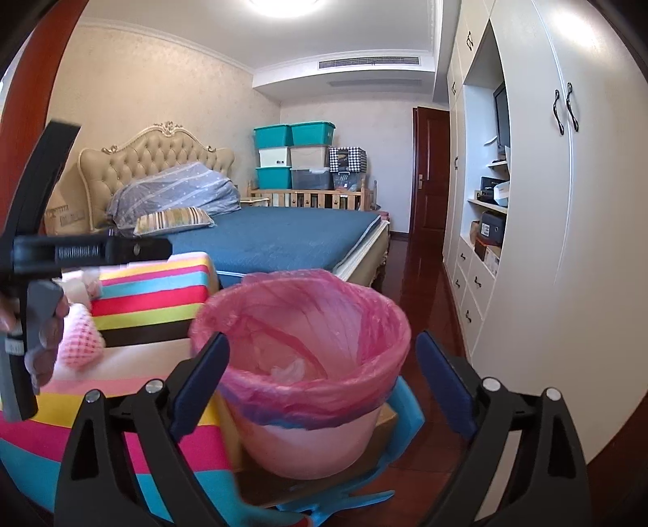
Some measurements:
Which one is farther, camera-wise: the striped tablecloth near (162, 300) or the spot at pixel (230, 374)? Reply in plain English. -> The striped tablecloth near (162, 300), it's more distant.
Find any bin and give the pixel. -> (308, 438)
Which of the spot at pixel (520, 287) and the spot at pixel (334, 356) is at the greater distance from the camera? Reply in plain English. -> The spot at pixel (520, 287).
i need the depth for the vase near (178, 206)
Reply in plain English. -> I can't find the vase in this picture.
Find the pink bag and give the pixel. -> (300, 324)
Estimate depth: the spot at pixel (460, 99). Reply in plain English. -> Estimated at 1528 mm.
